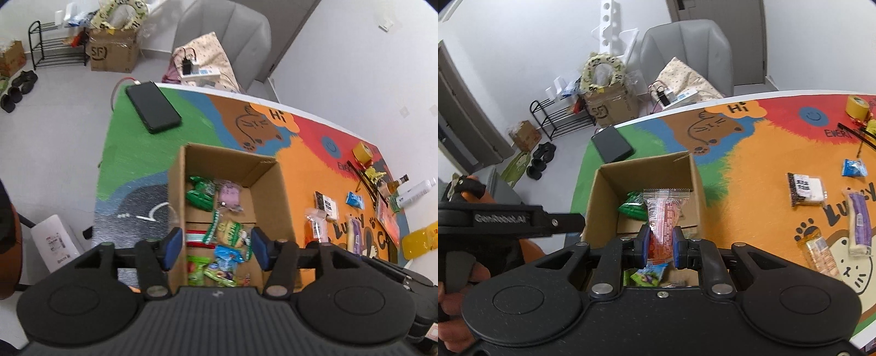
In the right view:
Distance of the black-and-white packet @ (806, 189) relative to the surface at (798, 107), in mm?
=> 310 mm
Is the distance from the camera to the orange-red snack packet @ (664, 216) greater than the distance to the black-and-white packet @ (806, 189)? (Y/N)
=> N
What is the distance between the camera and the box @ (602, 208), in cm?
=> 32.2 cm
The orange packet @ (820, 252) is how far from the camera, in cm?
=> 22.8 cm
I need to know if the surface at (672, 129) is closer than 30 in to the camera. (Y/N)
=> Y
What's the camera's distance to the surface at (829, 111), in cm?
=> 42.5 cm
